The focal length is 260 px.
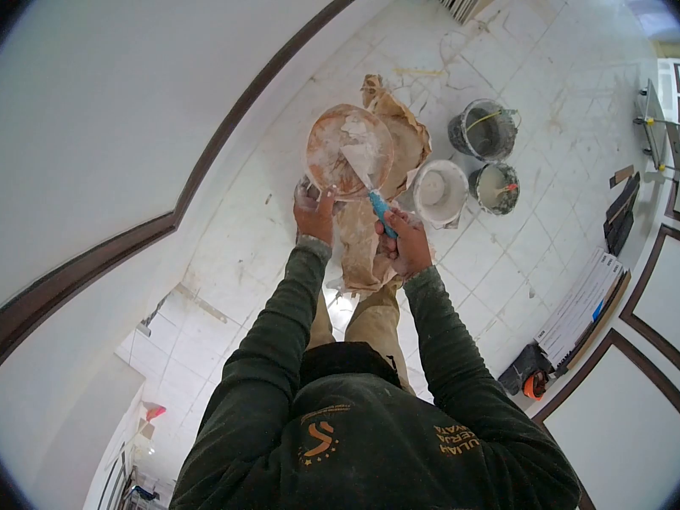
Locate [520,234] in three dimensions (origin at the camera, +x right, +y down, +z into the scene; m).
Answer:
(0.988, -0.111, 1.192)

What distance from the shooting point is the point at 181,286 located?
3.978 feet

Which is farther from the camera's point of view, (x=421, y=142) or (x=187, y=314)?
(x=187, y=314)

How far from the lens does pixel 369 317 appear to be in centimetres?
83.1

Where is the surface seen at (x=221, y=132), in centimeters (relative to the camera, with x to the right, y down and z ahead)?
(-31.0, -31.6, 57.9)

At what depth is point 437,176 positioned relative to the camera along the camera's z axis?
3.639 ft

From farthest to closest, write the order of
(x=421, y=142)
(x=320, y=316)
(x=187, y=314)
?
(x=187, y=314), (x=320, y=316), (x=421, y=142)

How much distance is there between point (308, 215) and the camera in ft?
1.39

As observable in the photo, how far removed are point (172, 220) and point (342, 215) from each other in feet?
1.92

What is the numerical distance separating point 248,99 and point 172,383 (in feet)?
6.25

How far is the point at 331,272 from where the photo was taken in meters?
1.23

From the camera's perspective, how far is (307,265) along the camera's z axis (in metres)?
0.41

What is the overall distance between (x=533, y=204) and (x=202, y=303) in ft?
6.11

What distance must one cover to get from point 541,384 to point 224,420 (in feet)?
6.82

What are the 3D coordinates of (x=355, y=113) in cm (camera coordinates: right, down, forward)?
(2.6, -25.9, 43.4)

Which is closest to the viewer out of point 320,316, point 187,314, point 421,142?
point 421,142

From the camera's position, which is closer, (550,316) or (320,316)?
(320,316)

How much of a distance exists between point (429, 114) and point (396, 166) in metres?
0.54

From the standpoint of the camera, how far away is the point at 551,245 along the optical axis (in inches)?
47.68

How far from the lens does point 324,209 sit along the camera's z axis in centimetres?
41.2

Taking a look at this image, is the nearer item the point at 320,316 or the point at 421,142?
the point at 421,142

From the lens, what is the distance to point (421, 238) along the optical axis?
40.2 cm

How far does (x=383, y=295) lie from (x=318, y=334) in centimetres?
50.5
